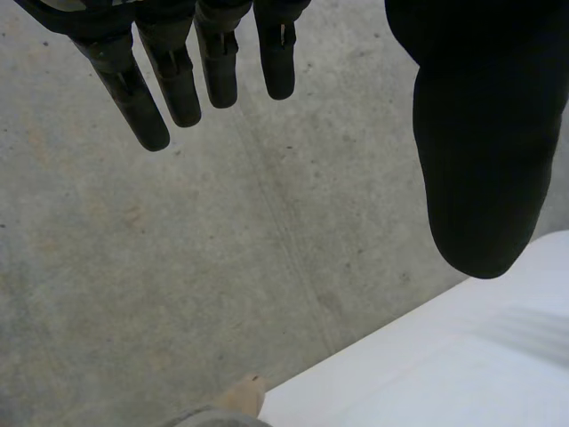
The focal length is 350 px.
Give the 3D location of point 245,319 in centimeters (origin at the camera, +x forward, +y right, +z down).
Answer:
(67.1, -7.6, 19.9)

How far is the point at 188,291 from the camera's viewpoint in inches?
25.47

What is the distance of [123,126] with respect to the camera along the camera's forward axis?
2.073 ft

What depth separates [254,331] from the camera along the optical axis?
0.675m

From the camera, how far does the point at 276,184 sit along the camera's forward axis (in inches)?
27.61

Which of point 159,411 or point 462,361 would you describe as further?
point 159,411

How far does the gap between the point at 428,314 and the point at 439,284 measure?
10.2 cm

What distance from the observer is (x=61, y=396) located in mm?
586

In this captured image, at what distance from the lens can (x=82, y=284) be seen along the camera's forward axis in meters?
0.602

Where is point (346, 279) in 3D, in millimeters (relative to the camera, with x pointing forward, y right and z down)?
(730, 127, 132)

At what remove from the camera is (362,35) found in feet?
2.529

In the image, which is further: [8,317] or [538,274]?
[538,274]

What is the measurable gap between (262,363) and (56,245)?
42.8 centimetres

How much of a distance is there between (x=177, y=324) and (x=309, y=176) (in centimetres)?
38.3

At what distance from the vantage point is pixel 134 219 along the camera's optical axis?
2.063 ft

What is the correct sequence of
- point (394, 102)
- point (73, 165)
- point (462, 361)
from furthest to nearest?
1. point (394, 102)
2. point (73, 165)
3. point (462, 361)

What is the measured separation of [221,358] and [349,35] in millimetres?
725

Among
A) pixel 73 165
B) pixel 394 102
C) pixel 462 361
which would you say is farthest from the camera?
pixel 394 102

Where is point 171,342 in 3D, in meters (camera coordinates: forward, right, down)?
(0.635, -0.209, 0.229)

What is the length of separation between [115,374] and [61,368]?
8.5 cm

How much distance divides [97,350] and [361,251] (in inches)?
20.96

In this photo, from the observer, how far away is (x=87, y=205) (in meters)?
0.610

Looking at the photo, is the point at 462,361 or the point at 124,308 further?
the point at 124,308
